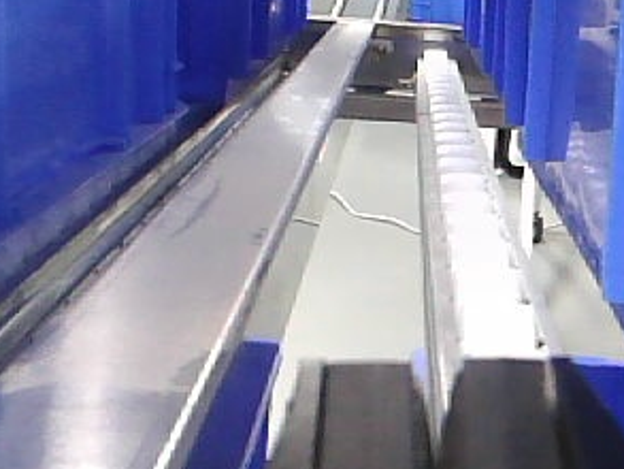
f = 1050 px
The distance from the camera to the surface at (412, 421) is 97 millimetres.
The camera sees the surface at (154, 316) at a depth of 308 millimetres.
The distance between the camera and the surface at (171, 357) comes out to 279 millimetres.
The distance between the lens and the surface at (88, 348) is 288 millimetres.
